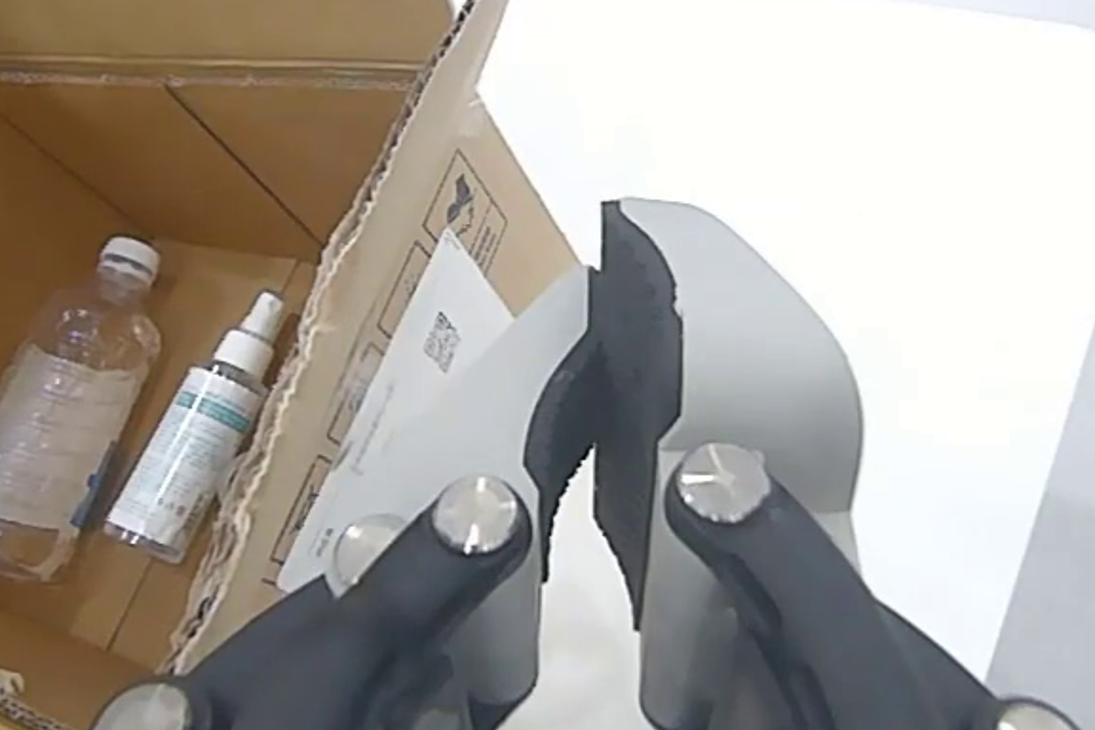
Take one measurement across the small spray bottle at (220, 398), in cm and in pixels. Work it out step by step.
Real size ~ 13.9 cm
Edges: (139, 549), (277, 293)
Size in the image = sqrt((277 - 139)**2 + (549 - 293)**2) = 291 px
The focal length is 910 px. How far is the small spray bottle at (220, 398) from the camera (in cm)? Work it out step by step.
Depth = focal length * real size / size in the image = 910 * 13.9 / 291 = 43.5 cm
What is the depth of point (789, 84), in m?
0.479
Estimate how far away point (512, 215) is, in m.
0.367
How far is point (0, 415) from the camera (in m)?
0.462
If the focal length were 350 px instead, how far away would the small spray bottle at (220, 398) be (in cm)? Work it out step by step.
Depth = focal length * real size / size in the image = 350 * 13.9 / 291 = 16.7 cm
